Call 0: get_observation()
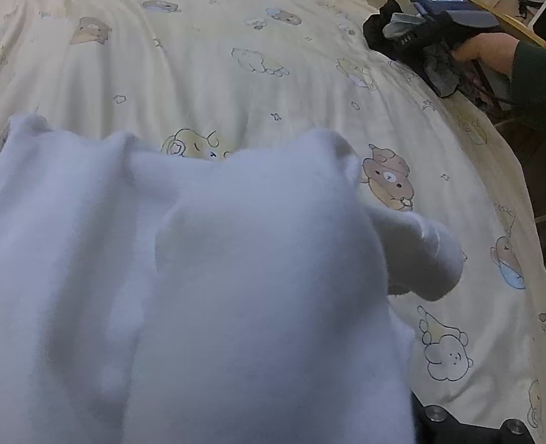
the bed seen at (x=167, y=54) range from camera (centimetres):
24.3
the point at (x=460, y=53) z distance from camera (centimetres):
30.1
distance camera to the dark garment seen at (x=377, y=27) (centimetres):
39.8
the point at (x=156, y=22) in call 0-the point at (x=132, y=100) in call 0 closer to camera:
point at (x=132, y=100) in call 0
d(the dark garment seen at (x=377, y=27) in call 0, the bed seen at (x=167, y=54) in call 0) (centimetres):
33.7
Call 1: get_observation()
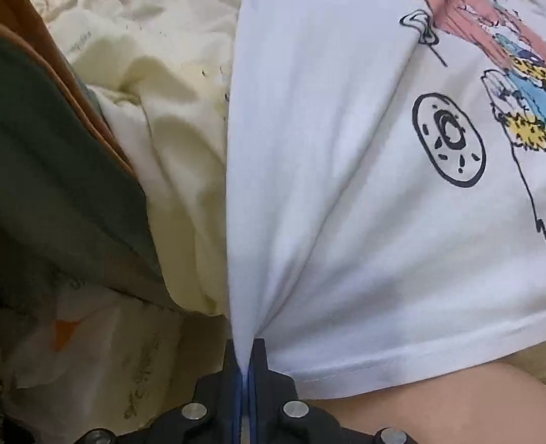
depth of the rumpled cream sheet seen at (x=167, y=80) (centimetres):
17.9
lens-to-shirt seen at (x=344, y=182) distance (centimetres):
16.1
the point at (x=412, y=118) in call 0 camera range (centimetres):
31.2
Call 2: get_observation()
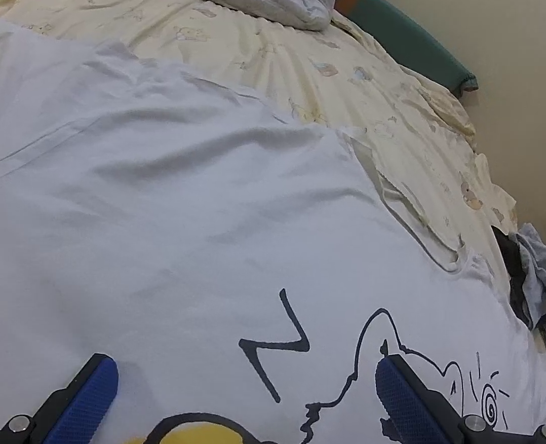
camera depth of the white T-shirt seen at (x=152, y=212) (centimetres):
14.4
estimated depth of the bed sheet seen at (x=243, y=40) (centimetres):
38.7
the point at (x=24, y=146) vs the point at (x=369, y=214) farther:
point at (x=369, y=214)
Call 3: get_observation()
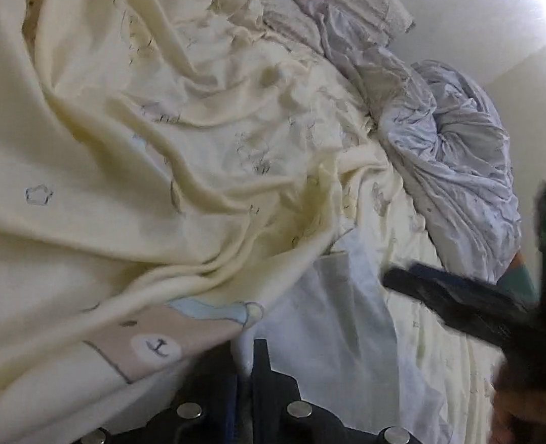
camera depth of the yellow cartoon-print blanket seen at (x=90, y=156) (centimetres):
9.8
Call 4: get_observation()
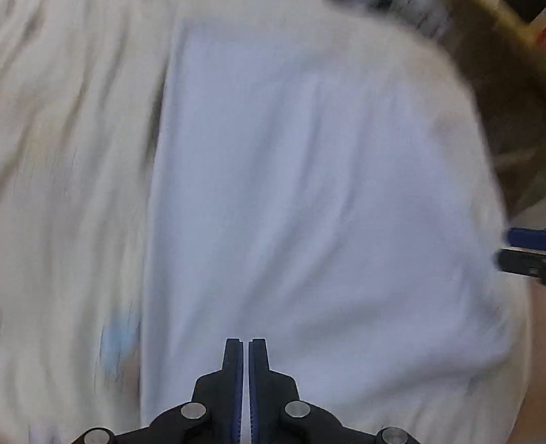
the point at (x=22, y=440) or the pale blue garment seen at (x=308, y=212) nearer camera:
point at (x=22, y=440)
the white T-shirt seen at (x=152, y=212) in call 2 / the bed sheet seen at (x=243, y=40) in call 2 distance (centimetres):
35.2
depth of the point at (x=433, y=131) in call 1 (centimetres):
18.5
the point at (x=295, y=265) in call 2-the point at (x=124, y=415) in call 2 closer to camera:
point at (x=124, y=415) in call 2
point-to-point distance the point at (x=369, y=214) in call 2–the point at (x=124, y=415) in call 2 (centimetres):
20.9
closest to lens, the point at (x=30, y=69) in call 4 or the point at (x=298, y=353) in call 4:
point at (x=298, y=353) in call 4
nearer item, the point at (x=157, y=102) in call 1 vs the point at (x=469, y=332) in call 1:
point at (x=469, y=332) in call 1
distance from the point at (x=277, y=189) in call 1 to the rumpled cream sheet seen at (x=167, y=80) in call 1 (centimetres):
10.9
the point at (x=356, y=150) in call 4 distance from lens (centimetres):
27.6
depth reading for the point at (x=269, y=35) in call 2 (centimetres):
46.5
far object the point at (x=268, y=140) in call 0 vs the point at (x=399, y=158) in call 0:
point at (x=399, y=158) in call 0
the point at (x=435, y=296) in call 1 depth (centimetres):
14.6
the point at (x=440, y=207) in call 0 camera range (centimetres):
24.5
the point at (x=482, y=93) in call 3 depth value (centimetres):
78.7
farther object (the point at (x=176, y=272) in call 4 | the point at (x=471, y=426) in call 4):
point at (x=471, y=426) in call 4
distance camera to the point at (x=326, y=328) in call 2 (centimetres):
15.4
